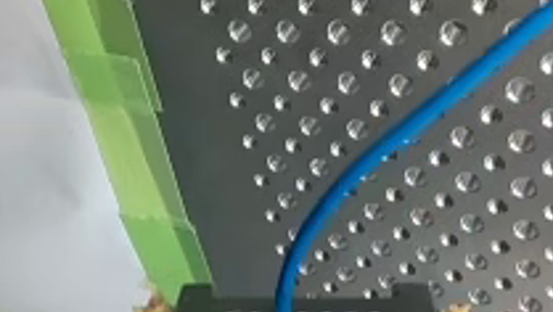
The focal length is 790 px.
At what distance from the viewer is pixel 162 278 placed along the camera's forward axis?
0.421 m

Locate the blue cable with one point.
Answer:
(467, 85)

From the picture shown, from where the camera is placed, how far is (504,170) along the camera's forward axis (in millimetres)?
281

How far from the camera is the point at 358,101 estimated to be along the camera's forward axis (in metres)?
0.291

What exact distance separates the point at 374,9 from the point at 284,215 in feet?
0.372

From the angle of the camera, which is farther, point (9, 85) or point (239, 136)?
point (9, 85)

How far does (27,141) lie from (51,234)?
6.6cm

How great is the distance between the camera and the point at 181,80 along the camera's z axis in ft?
1.065

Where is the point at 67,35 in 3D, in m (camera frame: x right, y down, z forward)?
(-0.087, -0.050, 0.338)

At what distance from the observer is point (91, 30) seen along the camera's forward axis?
0.330 meters

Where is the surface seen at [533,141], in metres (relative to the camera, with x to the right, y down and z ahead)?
(0.087, -0.005, 0.271)

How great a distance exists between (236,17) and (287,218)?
0.096 metres

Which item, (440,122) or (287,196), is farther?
(287,196)

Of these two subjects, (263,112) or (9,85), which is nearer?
(263,112)

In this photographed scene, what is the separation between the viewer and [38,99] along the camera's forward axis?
37.6 centimetres

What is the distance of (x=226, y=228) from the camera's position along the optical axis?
371 millimetres

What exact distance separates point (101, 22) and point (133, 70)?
0.022m

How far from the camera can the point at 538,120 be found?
0.864 feet
